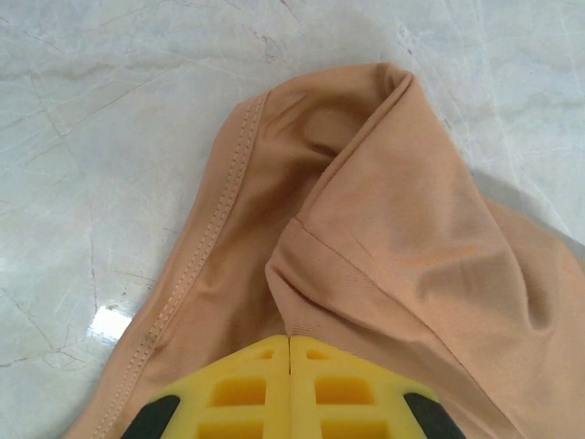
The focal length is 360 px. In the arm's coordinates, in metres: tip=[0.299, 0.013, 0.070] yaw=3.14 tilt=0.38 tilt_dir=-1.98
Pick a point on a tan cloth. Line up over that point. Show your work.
Tan cloth: at (338, 189)
Going straight down, the gripper lands at: (273, 306)
Gap right in the image ≈ 0.023 m
Gap up in the image ≈ 0.042 m
Image right, in the arm's axes = (cos(yaw), sin(yaw)) = (cos(3.14), sin(3.14)) = (-1.000, 0.002)
Image up, in the arm's axes = (-sin(yaw), cos(yaw)) = (-0.002, -1.000)
Move = gap right × image right + gap up × image up = 0.023 × (-1.000, 0.002) + 0.042 × (-0.002, -1.000) = (-0.023, -0.042) m
Target = tip + move = (0.299, 0.013) + (-0.023, -0.042) = (0.276, -0.029) m
Length of the move = √((-0.023)² + (-0.042)²) = 0.048 m
Lined up before moving (within 0.02 m)? 0.048 ≥ 0.02, so no
